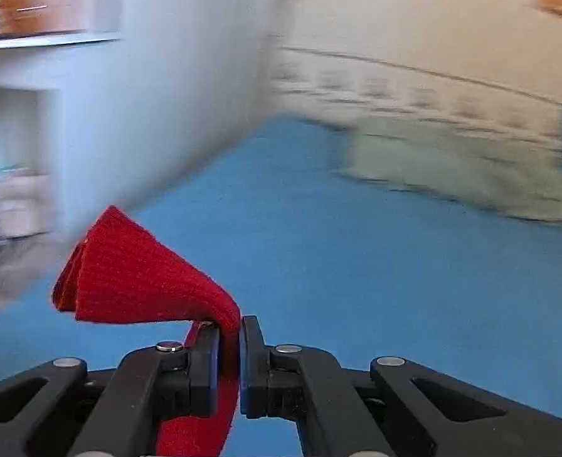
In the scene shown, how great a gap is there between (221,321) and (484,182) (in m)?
1.103

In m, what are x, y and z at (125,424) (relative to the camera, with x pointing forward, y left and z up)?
(0.069, 0.025, -0.033)

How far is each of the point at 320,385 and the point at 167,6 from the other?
1.141 meters

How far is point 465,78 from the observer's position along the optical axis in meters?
1.348

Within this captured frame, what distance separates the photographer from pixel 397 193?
1.111 m

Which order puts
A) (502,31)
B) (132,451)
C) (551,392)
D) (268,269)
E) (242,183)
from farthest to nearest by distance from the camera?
(502,31) > (242,183) > (268,269) > (551,392) > (132,451)

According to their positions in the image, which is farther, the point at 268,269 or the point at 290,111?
the point at 290,111

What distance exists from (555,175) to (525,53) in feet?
1.525

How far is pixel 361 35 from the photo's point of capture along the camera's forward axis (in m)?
1.405

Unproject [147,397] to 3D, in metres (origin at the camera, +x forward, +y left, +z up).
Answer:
(0.079, 0.024, -0.031)

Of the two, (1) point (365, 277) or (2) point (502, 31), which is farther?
(2) point (502, 31)

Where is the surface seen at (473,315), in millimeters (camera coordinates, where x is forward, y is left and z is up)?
(661, -296, -133)

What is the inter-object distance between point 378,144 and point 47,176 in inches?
31.43

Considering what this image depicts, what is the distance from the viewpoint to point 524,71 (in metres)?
1.295

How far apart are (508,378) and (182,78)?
105.8 centimetres

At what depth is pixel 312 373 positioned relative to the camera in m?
0.093

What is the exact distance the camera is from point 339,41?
1427 millimetres

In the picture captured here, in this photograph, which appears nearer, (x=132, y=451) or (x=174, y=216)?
(x=132, y=451)

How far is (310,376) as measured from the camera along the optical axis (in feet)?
0.301

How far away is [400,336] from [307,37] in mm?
1157

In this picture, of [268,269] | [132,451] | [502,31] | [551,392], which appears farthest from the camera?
[502,31]

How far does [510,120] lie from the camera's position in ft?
4.383

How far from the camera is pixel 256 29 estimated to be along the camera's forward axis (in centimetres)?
157.0
